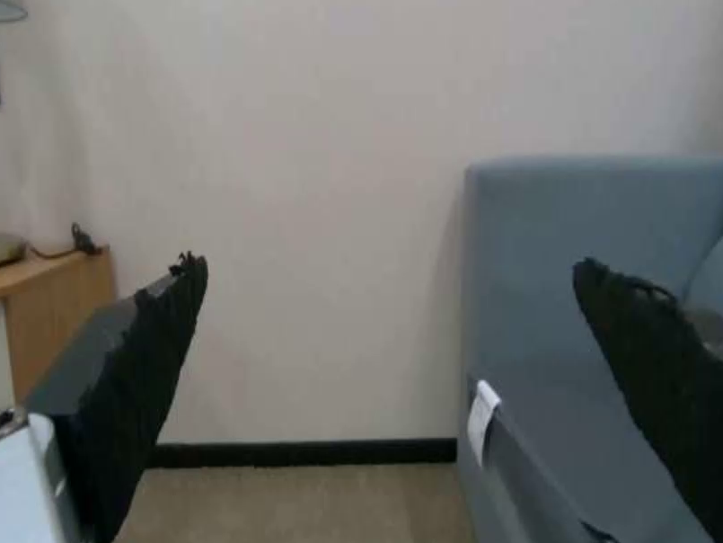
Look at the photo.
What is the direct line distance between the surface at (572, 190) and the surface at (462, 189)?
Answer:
Roughly 0.244 meters
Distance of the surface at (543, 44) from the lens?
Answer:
Roughly 1.016 meters
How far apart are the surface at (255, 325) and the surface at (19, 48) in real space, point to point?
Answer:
Roughly 0.714 meters
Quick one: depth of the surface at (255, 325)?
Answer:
Roughly 1.077 meters
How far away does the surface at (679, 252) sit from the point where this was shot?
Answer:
Roughly 0.891 meters
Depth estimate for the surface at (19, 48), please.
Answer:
Roughly 0.979 meters
